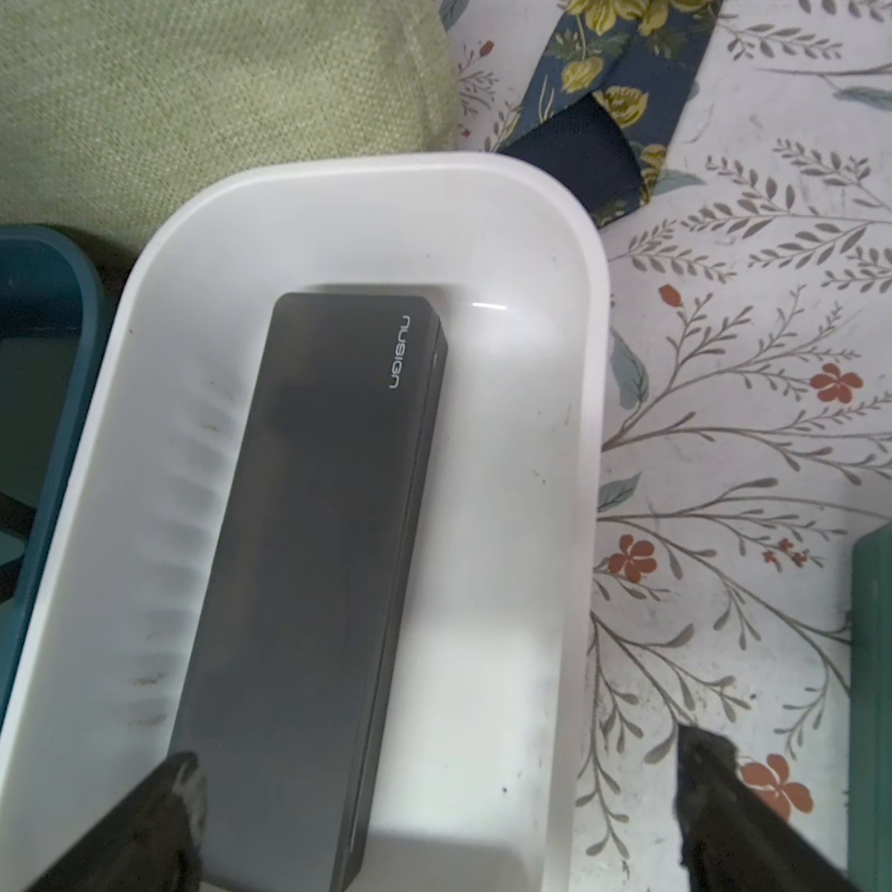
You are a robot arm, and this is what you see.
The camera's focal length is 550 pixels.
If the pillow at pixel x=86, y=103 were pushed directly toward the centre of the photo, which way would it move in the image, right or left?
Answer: Right
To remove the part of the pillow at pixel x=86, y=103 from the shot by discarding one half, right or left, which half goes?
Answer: Left
